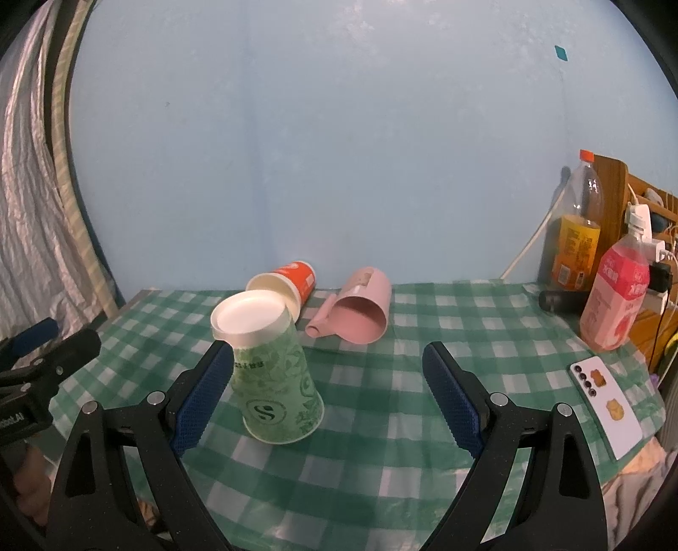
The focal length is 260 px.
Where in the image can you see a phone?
(606, 403)

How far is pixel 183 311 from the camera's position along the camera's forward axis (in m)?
0.432

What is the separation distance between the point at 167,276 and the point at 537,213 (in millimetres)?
758

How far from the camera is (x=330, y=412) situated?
240mm

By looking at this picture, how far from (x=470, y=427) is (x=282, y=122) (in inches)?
16.44

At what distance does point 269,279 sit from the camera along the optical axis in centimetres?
35.8

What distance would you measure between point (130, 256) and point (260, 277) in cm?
41.9

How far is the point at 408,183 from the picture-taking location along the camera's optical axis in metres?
0.369

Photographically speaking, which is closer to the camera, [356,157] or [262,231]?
[356,157]

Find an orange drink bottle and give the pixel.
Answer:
(579, 237)

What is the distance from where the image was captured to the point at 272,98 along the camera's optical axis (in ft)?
1.082

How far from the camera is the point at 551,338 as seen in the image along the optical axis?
0.881 feet

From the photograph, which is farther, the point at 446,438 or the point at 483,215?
the point at 483,215

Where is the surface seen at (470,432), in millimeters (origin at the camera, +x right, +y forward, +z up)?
(42, 60, -47)

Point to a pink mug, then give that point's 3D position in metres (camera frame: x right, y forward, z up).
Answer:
[360,314], at (0.044, 0.376, -0.055)

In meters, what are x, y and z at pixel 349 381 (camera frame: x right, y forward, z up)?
(0.022, 0.277, -0.118)

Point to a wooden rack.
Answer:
(623, 199)

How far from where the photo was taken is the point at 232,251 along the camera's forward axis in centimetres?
45.8

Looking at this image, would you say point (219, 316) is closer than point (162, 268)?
Yes

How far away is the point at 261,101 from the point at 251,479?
48.1cm

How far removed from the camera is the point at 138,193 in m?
0.425

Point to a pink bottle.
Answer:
(617, 296)
